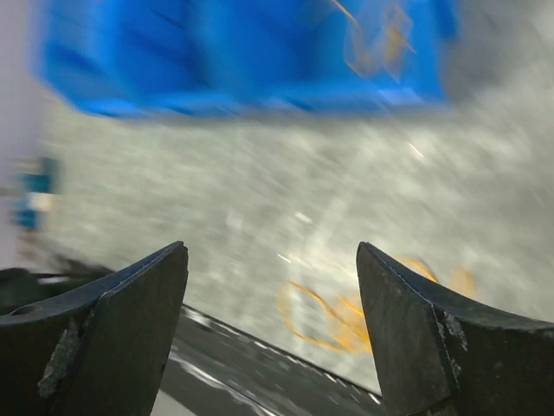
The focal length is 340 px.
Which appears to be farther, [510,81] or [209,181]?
[209,181]

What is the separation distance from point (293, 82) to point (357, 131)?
0.251 ft

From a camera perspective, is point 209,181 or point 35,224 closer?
point 209,181

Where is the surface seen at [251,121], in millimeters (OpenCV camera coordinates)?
(-35, -91, 365)

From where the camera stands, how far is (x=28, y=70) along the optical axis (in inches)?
25.20

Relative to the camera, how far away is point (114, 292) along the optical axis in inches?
3.44

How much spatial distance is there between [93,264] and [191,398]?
275 mm

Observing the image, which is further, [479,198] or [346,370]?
[346,370]

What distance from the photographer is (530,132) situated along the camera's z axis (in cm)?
22.9

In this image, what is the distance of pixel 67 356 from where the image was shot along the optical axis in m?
0.067

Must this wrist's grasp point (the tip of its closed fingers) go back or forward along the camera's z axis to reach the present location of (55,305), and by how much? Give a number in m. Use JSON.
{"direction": "back", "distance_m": 0.071}

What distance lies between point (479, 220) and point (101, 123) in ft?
1.766

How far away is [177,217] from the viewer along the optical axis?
42.9 centimetres

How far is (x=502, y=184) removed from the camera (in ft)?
0.780

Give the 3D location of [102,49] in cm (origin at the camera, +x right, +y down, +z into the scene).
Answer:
(-17.5, -15.1, 32.4)

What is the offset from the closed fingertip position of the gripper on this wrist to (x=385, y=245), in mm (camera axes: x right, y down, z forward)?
(90, 14, 133)

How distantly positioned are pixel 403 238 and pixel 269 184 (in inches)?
5.64

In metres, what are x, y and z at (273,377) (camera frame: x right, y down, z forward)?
(-0.011, 0.172, 0.341)

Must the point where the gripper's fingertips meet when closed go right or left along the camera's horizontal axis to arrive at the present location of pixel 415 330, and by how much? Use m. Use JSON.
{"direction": "right", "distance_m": 0.037}

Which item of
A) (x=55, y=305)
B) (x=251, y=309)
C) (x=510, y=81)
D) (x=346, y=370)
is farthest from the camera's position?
(x=251, y=309)

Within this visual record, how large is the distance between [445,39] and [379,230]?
156 mm

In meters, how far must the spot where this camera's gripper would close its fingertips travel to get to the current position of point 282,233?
0.191

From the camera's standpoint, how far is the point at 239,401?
360mm

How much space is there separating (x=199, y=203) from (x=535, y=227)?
326mm

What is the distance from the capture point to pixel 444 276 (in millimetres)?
257

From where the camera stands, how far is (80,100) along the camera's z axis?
448 millimetres

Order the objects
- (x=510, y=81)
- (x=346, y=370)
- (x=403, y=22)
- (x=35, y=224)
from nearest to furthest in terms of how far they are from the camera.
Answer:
1. (x=510, y=81)
2. (x=403, y=22)
3. (x=346, y=370)
4. (x=35, y=224)
